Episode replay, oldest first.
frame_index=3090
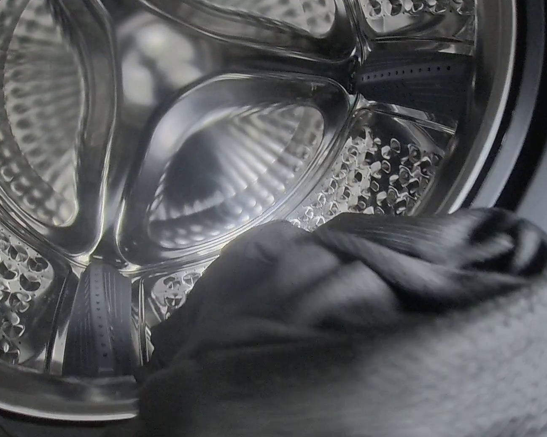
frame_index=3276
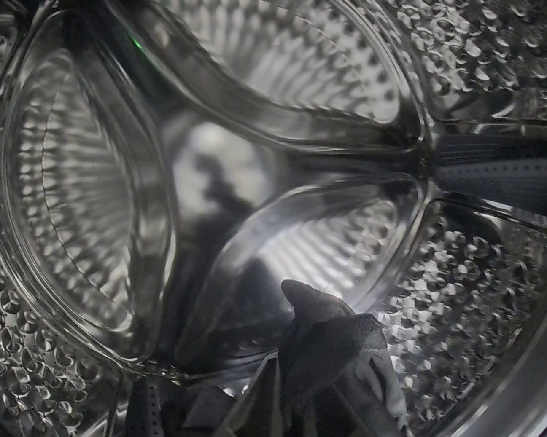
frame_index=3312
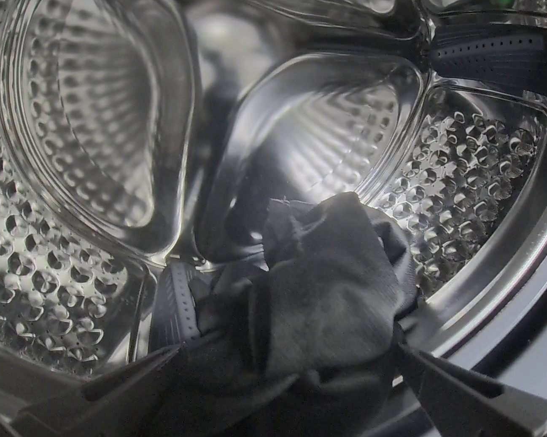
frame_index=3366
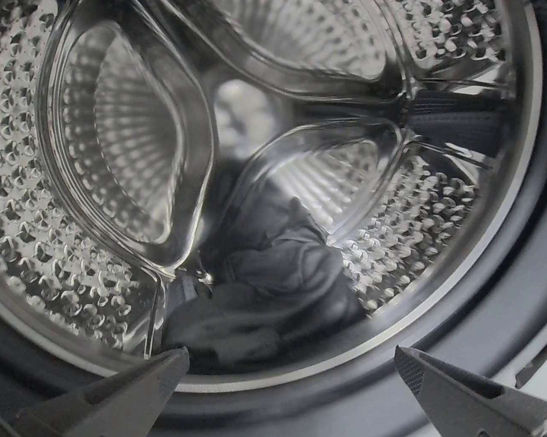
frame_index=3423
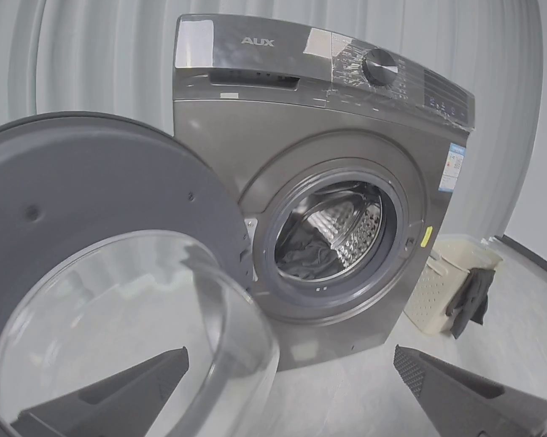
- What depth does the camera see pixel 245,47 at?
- around 10 inches
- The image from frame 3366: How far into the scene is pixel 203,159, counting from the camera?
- around 10 inches
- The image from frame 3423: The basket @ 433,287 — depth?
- around 27 inches
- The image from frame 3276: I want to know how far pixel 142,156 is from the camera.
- around 7 inches
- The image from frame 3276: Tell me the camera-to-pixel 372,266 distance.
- around 11 inches
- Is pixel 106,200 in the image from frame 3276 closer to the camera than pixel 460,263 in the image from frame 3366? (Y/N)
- N
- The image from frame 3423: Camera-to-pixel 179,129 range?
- around 11 inches
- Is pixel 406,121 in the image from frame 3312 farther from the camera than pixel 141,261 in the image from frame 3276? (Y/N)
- Y
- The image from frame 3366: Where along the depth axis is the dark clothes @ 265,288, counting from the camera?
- around 11 inches
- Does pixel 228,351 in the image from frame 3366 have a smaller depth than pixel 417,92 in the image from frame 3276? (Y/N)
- Y
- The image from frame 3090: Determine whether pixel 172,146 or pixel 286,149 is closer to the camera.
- pixel 172,146
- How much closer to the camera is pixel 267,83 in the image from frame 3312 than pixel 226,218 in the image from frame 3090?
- 4 inches
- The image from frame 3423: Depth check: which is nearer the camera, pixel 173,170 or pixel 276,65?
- pixel 173,170
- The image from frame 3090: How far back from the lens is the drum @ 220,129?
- around 10 inches
